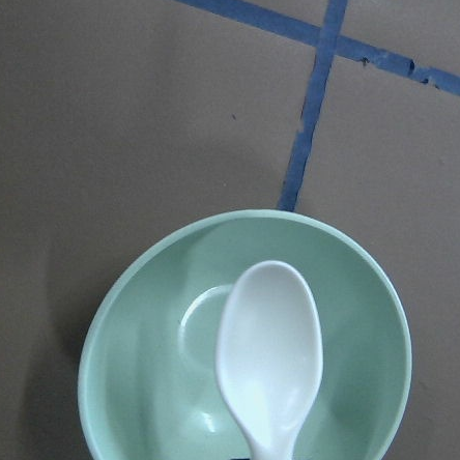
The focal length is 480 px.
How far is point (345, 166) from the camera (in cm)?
24.8
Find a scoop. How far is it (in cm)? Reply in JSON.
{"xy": [268, 366], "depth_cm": 15.2}
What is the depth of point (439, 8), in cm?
25.0
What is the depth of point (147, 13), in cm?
22.0
